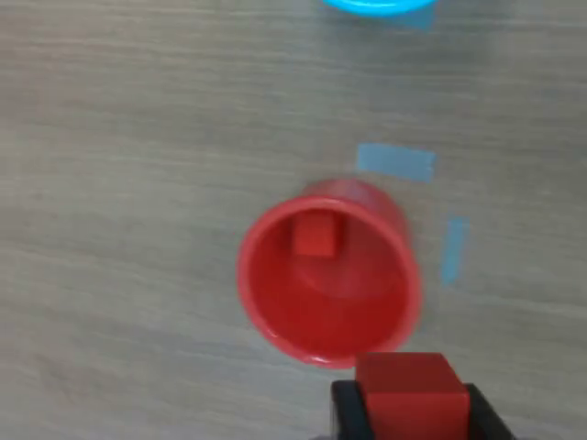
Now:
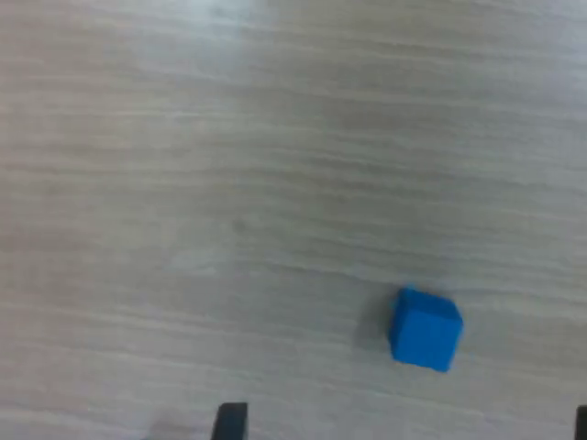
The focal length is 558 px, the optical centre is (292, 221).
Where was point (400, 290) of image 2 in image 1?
out of view
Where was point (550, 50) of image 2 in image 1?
out of view
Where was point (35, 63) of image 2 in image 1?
out of view
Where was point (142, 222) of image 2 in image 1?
out of view
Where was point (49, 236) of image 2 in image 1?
out of view
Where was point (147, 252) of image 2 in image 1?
out of view
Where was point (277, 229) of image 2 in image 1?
out of view
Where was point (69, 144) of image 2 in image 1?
out of view
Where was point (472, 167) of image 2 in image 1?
out of view
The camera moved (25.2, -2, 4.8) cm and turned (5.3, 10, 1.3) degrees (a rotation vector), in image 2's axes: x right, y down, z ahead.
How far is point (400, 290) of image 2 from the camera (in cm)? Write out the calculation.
Same point in image 1: out of view, so can't triangulate
Estimated depth ≈ 27.0 cm
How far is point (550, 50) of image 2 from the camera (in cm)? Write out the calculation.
Same point in image 1: out of view, so can't triangulate
Estimated depth ≈ 24.0 cm
